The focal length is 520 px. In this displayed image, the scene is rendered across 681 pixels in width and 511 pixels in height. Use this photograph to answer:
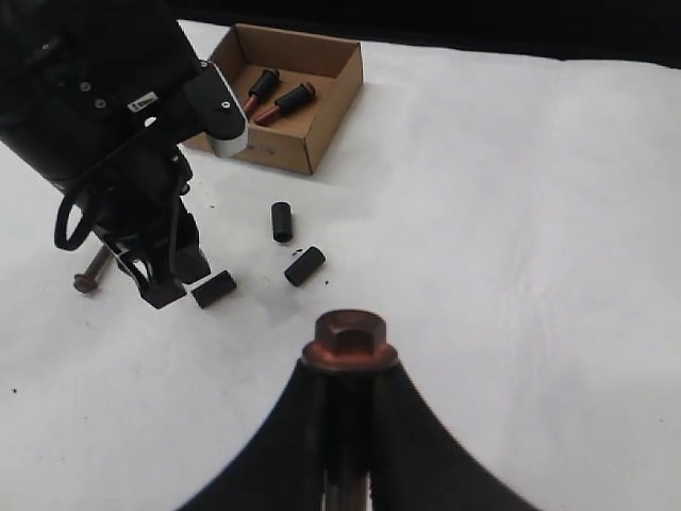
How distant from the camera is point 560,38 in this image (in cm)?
62.7

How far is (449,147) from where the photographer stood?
0.52 meters

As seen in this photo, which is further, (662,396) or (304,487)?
(662,396)

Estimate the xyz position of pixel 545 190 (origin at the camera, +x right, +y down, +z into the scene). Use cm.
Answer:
(18.2, -3.9, 47.7)

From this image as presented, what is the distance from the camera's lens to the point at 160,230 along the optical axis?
1.054 ft

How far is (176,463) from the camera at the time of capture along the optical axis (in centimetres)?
36.7

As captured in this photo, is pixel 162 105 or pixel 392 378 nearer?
pixel 392 378

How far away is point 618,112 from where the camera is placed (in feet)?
1.72

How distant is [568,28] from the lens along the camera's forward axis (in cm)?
61.5

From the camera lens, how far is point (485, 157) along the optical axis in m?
0.51

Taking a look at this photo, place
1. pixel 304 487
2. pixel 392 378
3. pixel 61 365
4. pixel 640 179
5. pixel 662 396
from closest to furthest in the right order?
pixel 304 487 < pixel 392 378 < pixel 662 396 < pixel 61 365 < pixel 640 179

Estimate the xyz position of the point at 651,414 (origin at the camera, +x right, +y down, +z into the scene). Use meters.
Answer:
(0.209, 0.125, 0.359)

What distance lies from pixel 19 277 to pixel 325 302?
0.28 meters

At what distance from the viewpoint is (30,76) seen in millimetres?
242

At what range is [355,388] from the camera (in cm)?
9.6

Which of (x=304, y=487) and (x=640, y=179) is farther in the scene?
(x=640, y=179)

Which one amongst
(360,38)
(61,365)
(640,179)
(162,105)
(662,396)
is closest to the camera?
(162,105)

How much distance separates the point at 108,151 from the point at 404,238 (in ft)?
0.84

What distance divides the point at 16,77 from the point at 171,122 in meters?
0.08

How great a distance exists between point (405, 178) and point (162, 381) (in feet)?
0.91

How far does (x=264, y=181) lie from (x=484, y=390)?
0.28 m

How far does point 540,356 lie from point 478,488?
0.35 m

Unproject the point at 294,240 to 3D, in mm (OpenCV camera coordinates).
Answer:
(-47, 7, 467)
